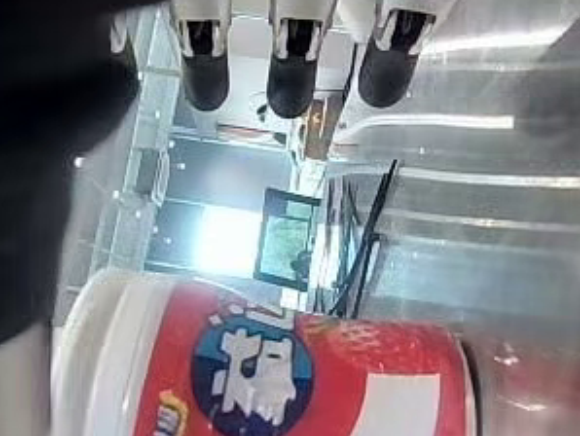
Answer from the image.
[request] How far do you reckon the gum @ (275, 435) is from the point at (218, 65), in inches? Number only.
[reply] 4.1
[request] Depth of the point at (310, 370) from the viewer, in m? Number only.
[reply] 0.127
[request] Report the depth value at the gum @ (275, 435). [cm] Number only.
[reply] 11.9
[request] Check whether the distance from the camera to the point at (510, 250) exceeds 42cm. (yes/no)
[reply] no
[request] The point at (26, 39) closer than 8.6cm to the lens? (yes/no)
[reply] yes
